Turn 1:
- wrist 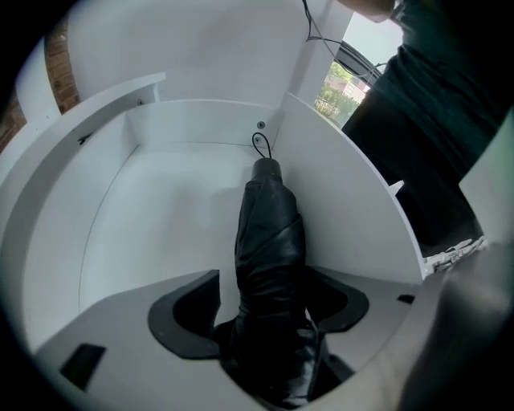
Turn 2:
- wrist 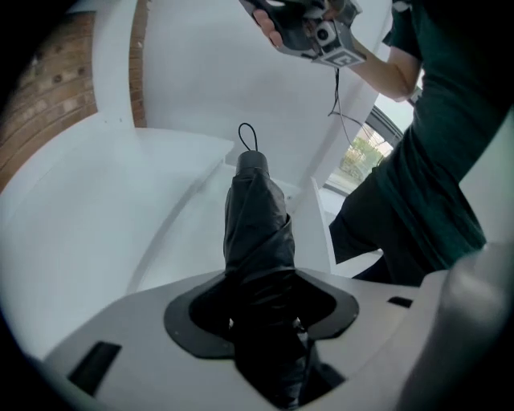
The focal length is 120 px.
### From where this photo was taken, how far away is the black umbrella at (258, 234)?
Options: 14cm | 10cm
10cm

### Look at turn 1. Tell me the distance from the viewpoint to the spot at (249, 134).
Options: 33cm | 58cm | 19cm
19cm

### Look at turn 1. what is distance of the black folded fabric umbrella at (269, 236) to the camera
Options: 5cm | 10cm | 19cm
10cm

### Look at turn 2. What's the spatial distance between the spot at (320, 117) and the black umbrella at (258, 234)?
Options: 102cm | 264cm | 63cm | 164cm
63cm

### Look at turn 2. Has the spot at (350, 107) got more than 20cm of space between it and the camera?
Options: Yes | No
Yes

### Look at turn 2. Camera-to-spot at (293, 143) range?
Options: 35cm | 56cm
56cm

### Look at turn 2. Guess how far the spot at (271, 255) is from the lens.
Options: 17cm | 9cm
9cm

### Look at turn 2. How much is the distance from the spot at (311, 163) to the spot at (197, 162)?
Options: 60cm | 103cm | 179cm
60cm

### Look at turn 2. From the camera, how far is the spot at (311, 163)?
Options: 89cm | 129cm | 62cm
62cm

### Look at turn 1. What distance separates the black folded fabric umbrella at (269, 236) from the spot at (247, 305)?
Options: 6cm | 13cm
6cm

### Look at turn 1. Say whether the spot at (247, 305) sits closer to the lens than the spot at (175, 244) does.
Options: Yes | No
Yes

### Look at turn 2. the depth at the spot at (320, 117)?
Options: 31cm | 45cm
45cm

